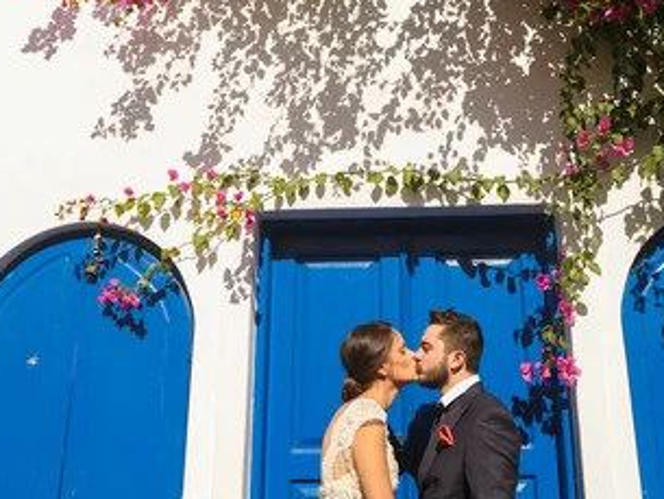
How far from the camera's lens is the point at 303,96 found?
149 inches

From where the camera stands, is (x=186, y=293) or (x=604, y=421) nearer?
(x=604, y=421)

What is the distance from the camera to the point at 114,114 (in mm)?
3921

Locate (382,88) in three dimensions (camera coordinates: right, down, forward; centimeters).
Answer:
(29, -91, 371)

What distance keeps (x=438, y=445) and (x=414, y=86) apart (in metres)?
2.00

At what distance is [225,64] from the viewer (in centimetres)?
390

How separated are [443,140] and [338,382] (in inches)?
55.2

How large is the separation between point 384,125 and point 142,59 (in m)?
1.46

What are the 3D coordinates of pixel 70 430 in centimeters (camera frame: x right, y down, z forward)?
(-130, 92, 358)

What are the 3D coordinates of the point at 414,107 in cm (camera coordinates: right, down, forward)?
(47, -79, 365)

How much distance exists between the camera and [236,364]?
3390 millimetres

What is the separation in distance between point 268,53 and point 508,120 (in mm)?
1423

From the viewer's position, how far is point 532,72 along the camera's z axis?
3.56m

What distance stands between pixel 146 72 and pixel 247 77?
58 cm

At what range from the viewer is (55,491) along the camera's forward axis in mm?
3497

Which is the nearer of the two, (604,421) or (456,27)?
(604,421)

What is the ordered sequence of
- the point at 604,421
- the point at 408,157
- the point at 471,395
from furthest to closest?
the point at 408,157
the point at 604,421
the point at 471,395

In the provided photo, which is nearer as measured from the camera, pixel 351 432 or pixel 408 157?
pixel 351 432

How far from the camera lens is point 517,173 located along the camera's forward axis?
11.3ft

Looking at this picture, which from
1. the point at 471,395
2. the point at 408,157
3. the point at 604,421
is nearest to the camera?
the point at 471,395

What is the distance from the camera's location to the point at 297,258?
3.74 meters

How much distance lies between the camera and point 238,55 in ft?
12.8

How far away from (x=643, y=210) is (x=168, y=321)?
2553 mm
